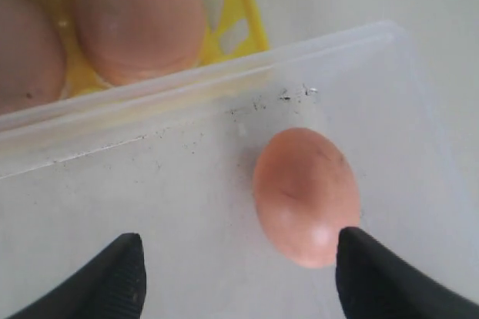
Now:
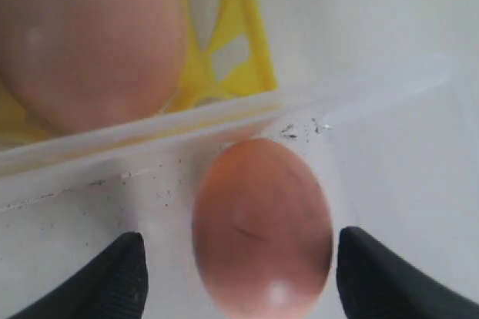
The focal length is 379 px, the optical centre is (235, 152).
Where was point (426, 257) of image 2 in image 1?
[401, 192]
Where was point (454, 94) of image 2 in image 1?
[419, 60]
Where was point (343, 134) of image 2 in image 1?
[328, 95]
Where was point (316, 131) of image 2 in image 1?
[306, 94]
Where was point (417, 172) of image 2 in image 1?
[391, 124]
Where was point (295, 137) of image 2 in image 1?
[289, 99]
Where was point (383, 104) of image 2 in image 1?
[360, 71]
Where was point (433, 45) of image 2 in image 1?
[399, 21]
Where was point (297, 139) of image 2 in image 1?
[291, 100]
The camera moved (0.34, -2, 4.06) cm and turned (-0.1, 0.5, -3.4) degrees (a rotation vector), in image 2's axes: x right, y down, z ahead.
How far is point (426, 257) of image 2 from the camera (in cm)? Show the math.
Same point in image 1: (401, 192)
Lens distortion: small
Without the rotation = (401, 192) rotated by (0.1, -0.5, 3.4) degrees = (394, 201)
Shift in y = 201 - 257 = -56 px
Pixels from centre = 201 - 152 = 49 px
Depth = (focal length × move down - pixels from centre × move ahead) / shift = (379 × (-2) - 49 × 4.06) / (-56) = (-758 - 198.94) / (-56) = -956.94 / (-56) = 17.1 cm
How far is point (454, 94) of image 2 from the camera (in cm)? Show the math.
Same point in image 1: (419, 60)
Lens distortion: small
Without the rotation = (419, 60) rotated by (0.1, -0.5, 3.4) degrees = (420, 71)
Shift in x = 420 - 454 = -34 px
Pixels from centre = 420 - 235 = 185 px
Depth = (focal length × move right - pixels from centre × move ahead) / shift = (379 × 0.34 - 185 × 4.06) / (-34) = (128.86 - 751.1) / (-34) = -622.24 / (-34) = 18.3 cm
